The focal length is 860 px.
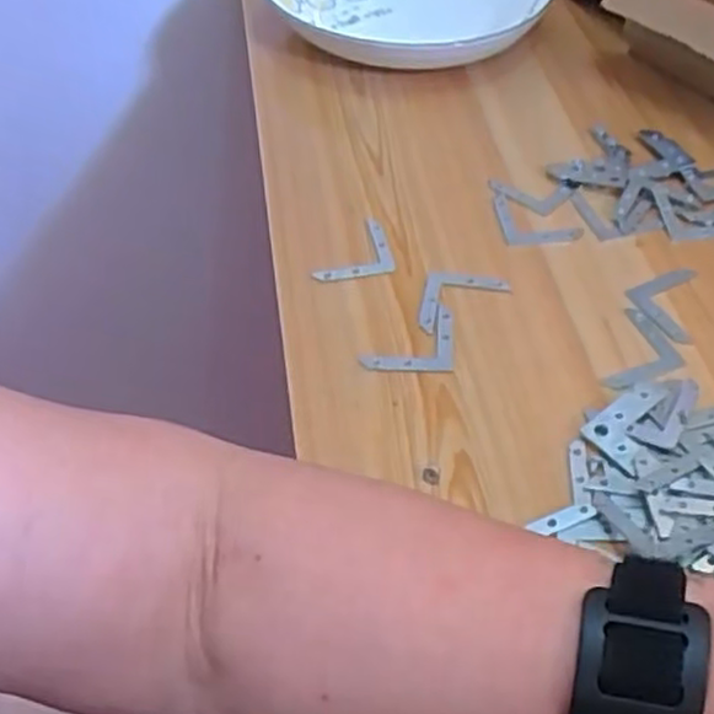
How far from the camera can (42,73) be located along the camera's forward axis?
1167 millimetres

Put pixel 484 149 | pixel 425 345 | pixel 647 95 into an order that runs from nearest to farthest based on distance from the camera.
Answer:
pixel 425 345
pixel 484 149
pixel 647 95

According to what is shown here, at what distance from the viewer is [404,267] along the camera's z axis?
1.457 ft

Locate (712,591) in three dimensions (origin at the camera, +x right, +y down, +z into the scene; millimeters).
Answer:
(103, 68, 235)

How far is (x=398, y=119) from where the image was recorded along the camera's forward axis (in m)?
0.543

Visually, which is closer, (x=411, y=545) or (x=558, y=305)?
(x=411, y=545)

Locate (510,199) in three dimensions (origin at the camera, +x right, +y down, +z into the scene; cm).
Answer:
(8.8, -8.9, 48.0)

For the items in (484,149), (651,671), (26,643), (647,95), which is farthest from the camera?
(647,95)

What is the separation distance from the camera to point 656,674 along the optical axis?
0.727 ft

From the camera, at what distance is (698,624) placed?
22.7 cm

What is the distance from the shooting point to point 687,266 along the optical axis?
43.6 centimetres

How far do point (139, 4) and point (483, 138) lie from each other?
0.673 m

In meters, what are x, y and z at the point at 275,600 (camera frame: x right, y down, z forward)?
(-0.023, 0.071, 0.257)

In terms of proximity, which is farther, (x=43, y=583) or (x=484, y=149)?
(x=484, y=149)

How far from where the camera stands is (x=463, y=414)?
1.235 feet

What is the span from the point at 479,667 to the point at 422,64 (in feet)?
1.432

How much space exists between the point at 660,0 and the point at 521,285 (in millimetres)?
237

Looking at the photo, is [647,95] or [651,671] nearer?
[651,671]

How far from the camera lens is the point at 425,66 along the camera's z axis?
0.575m

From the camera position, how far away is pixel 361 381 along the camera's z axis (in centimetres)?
39.0

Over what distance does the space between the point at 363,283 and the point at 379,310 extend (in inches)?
0.85

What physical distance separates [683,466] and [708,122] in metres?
0.298

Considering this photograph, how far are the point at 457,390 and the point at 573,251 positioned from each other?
0.119 meters
